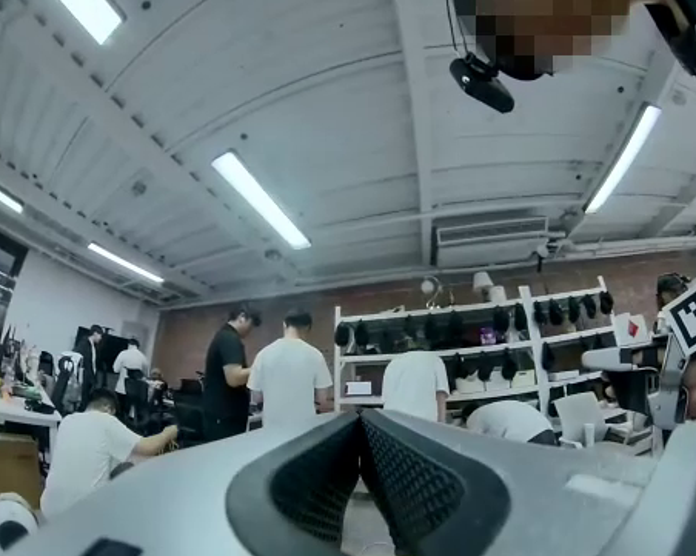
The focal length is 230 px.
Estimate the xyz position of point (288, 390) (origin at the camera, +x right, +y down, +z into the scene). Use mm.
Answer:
(-379, 705, 1351)

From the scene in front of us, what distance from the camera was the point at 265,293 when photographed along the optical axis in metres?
3.602

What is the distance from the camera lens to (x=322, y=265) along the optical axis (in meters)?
3.502

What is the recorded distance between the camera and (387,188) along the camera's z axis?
2.156 metres

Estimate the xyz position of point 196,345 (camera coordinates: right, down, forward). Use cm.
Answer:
(-275.3, 119.0, 370.7)

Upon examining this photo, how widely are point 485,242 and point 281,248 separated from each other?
8.356 ft

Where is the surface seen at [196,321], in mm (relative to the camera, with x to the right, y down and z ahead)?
(-2871, 781, 3939)

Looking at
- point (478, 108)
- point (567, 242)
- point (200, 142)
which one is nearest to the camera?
point (478, 108)

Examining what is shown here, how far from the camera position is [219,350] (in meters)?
1.500

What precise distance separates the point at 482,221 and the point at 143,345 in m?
6.202

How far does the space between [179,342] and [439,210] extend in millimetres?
4882

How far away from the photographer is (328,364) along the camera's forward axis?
9.571 ft

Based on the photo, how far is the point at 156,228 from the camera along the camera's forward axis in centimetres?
252.9

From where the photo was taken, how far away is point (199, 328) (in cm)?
383.9

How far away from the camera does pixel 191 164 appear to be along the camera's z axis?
177.9 cm

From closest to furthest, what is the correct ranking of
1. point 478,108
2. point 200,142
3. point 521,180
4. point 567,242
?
point 478,108 < point 200,142 < point 521,180 < point 567,242

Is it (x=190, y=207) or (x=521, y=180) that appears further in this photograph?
(x=190, y=207)

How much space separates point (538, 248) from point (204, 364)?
5161 mm

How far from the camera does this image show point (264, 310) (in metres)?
3.569

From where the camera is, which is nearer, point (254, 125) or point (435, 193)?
point (254, 125)

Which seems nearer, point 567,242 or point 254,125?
point 254,125

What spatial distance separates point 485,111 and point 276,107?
1517mm

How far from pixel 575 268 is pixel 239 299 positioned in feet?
16.942
